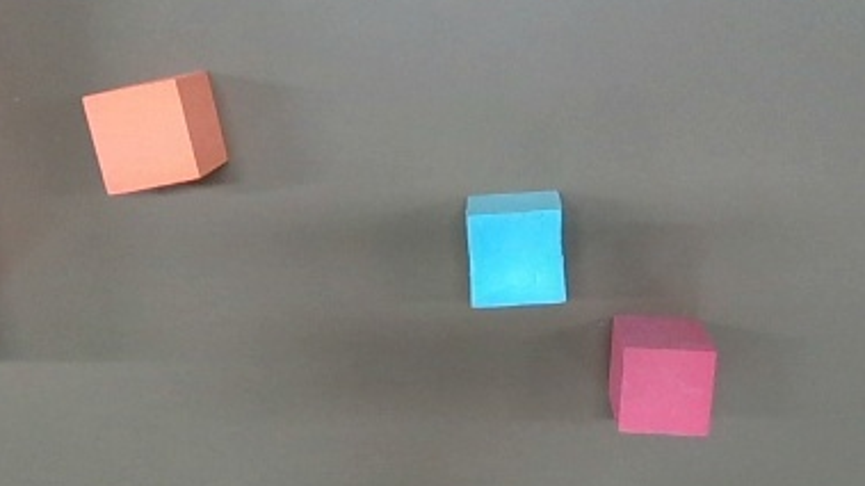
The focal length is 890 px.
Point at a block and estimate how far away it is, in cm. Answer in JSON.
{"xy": [156, 128], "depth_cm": 52.9}
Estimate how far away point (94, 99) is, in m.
0.526
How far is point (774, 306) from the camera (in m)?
0.609
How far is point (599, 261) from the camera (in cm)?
60.6
